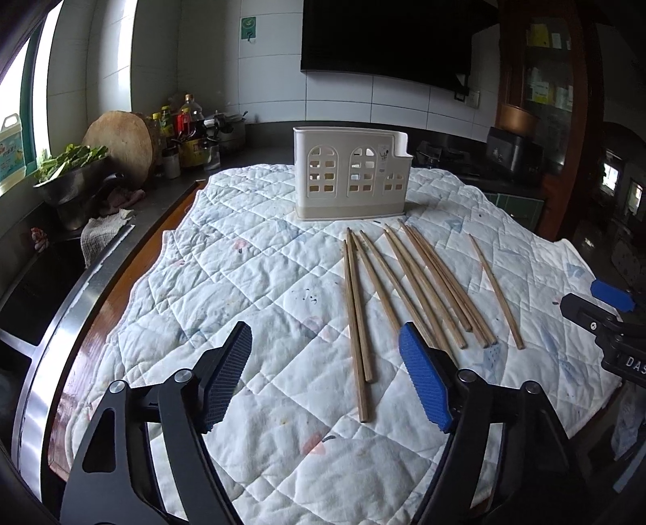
Q: how far the spot at pixel 398,407 from the spot at pixel 521,183
In mm, please.
A: roughly 1280 mm
Q: How much farther than the spot at pixel 316,238 is the spot at pixel 521,183 from the camera? In mm, please.
A: roughly 552 mm
Q: I'd like to know which is nearer the camera: the spot at pixel 194,165 or the spot at pixel 398,407.
A: the spot at pixel 398,407
Q: camera to the spot at pixel 344,315 distance pls
In mm, please.
A: roughly 238 mm
